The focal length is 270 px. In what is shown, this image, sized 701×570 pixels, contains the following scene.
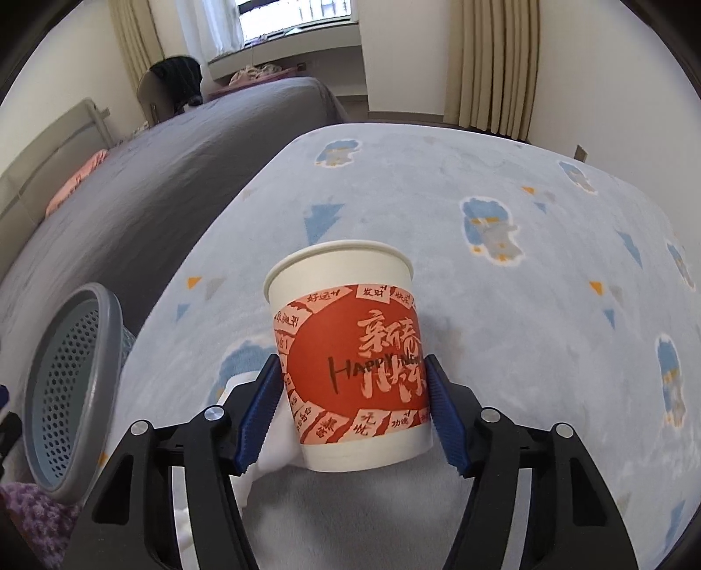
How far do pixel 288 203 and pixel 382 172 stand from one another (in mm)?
104

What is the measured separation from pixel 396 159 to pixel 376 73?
1615 millimetres

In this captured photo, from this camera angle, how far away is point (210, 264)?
0.693 ft

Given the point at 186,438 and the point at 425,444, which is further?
the point at 425,444

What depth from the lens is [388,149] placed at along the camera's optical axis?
11.80 inches

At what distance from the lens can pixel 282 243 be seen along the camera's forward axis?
0.702 feet

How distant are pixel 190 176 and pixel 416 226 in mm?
458

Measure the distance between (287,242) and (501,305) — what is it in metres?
0.17

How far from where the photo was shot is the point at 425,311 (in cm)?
16.3

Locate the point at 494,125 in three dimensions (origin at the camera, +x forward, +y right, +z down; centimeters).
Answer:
(118.8, 84.5, -103.6)

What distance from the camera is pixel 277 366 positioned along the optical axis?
10.6 cm

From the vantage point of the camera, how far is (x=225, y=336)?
0.549 feet

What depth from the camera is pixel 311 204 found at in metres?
0.24

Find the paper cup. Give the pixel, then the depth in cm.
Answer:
(350, 364), 8.8 cm

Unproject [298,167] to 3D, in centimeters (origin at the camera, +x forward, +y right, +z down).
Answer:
(29.3, -6.6, -16.0)

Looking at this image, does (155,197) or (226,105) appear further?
(226,105)

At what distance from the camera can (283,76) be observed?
151.1 centimetres

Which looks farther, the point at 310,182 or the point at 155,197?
the point at 155,197
